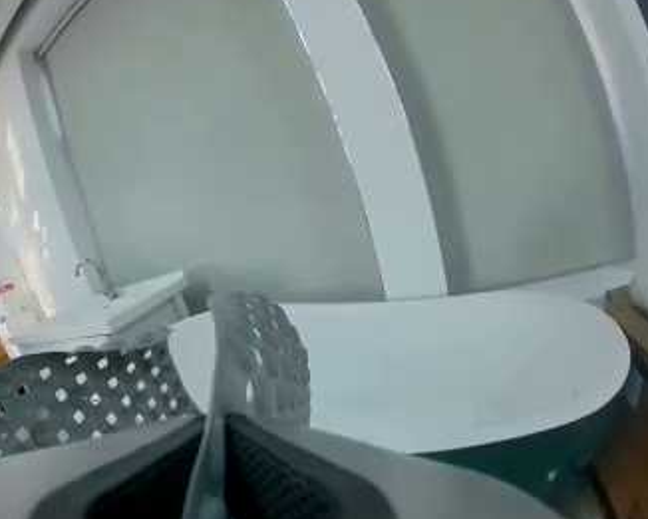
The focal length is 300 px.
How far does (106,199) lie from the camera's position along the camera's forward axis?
54.64 inches

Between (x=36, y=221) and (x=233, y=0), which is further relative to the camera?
(x=36, y=221)

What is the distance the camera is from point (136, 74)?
3.775ft

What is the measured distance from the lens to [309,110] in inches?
43.29

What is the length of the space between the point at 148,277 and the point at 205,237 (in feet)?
1.581

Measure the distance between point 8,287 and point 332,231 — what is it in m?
2.429

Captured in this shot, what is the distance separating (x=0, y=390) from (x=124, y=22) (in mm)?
1779

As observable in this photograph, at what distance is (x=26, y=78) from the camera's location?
1.108m

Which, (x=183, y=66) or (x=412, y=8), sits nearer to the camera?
(x=412, y=8)

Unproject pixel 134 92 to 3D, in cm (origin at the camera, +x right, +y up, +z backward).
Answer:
(-88.0, 86.0, -118.2)

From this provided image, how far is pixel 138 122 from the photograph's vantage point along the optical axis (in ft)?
4.013

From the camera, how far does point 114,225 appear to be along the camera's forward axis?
1.425 meters

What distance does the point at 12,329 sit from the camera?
4.704ft

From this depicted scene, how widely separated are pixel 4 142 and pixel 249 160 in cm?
187.9

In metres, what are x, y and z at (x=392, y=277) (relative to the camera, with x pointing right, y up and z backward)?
(0.237, -0.060, -1.083)

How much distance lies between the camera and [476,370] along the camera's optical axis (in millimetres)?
980

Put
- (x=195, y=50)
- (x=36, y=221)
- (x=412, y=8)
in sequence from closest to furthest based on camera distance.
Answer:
1. (x=412, y=8)
2. (x=195, y=50)
3. (x=36, y=221)

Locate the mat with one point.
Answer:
[78,392]
